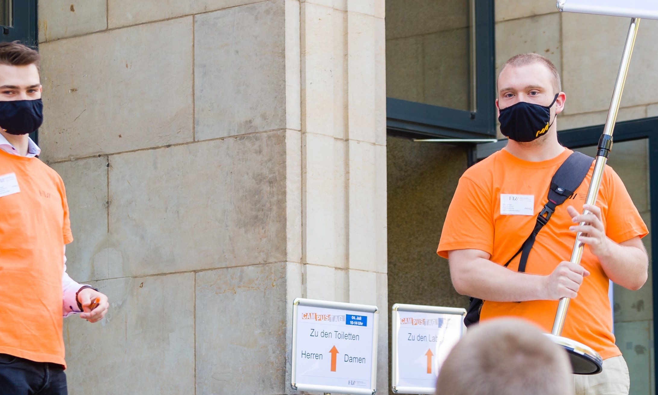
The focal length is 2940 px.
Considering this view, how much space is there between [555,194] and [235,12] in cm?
408

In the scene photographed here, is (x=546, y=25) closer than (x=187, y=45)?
No

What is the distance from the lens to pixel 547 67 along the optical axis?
10904mm

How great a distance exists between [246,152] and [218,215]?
1.12 ft

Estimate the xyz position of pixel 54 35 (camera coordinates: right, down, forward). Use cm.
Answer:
(-147, -86, 1569)

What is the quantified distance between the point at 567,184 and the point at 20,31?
5.75 m

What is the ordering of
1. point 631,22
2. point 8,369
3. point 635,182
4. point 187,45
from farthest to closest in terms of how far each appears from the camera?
point 635,182
point 187,45
point 631,22
point 8,369

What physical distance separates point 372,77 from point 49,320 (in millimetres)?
4874

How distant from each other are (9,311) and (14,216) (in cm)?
37

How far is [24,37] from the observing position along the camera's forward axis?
1576 cm

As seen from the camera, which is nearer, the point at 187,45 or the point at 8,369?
the point at 8,369

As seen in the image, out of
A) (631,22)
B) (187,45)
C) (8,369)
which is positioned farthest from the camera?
(187,45)

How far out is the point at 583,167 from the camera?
10706 millimetres

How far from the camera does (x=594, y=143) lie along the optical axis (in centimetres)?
1750

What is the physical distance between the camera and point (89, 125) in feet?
50.1

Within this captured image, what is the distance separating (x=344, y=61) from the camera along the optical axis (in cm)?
1431

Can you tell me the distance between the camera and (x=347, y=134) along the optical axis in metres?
14.2

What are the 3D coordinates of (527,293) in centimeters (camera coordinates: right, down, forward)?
(69, 33, 1018)

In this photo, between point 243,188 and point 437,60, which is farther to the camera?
point 437,60

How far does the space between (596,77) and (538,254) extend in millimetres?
7791

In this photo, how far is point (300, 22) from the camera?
1405 centimetres

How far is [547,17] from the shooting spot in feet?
61.0

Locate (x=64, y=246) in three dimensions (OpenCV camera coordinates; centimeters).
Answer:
(-102, 19, 1133)
